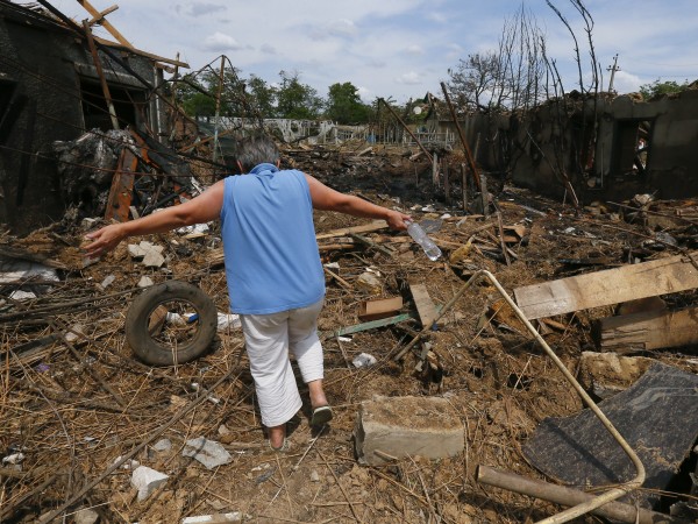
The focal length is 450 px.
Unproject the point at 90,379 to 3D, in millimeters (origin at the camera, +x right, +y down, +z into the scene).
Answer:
(-2008, 907, 3510)

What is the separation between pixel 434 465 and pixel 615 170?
35.8 feet

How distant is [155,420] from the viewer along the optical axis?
300 centimetres

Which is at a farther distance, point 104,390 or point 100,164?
point 100,164

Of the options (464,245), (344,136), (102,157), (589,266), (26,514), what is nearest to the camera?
(26,514)

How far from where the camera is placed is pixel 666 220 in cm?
752

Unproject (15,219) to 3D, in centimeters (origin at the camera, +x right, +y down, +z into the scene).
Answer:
(-535, -68, 727)

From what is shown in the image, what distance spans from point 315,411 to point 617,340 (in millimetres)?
2589

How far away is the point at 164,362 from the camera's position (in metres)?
3.64

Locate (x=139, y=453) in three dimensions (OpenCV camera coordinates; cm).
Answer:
(-125, 114, 269)

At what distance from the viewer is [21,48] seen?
23.4ft

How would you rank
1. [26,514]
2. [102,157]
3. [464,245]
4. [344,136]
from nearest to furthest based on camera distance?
[26,514] < [464,245] < [102,157] < [344,136]

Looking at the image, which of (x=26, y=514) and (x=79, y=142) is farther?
(x=79, y=142)

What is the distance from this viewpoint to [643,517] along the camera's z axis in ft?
6.57

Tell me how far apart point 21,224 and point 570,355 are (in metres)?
8.15

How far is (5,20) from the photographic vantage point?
6.75 m

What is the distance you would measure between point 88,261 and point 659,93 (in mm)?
11175

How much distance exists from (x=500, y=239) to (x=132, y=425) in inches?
210

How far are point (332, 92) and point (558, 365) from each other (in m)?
60.1

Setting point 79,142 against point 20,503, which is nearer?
point 20,503

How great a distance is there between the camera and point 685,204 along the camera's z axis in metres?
8.41

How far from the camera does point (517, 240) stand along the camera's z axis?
693 centimetres

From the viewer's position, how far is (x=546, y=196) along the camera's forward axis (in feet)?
44.3
